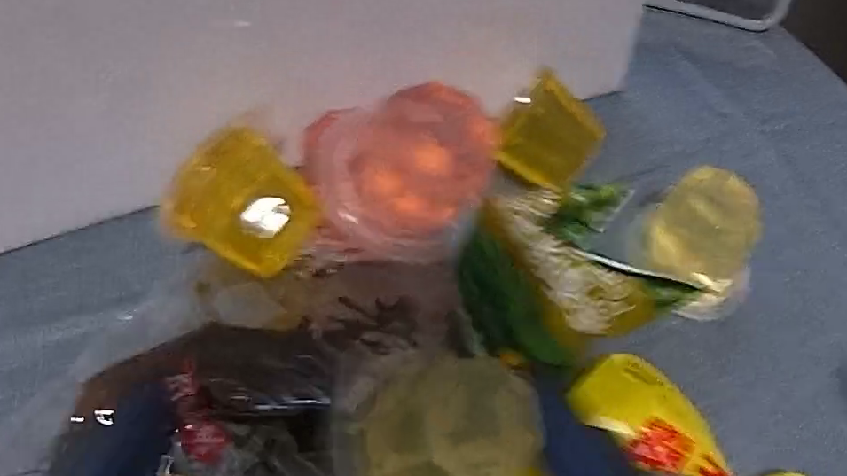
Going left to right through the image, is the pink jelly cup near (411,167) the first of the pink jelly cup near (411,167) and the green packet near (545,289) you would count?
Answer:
yes
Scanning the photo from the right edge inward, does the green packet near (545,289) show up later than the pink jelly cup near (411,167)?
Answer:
no
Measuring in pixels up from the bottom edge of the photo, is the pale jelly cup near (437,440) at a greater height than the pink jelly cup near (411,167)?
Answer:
no
